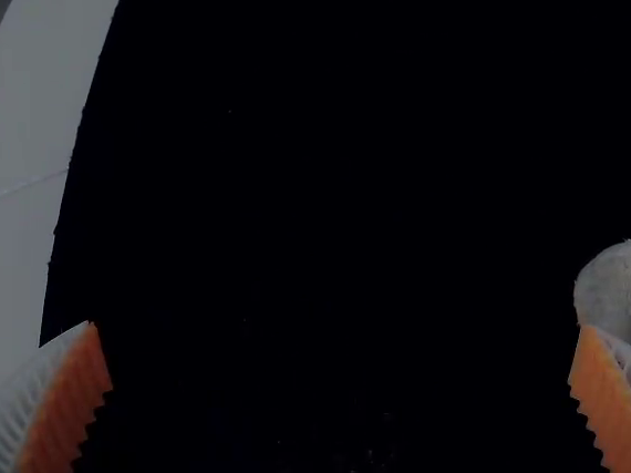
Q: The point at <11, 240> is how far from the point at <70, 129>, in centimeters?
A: 8.0
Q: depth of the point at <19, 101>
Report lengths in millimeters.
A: 395
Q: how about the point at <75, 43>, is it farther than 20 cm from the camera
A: Yes
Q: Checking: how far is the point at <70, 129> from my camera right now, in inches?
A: 13.8
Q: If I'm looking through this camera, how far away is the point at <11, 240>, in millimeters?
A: 330
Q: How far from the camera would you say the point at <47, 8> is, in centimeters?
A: 44.8
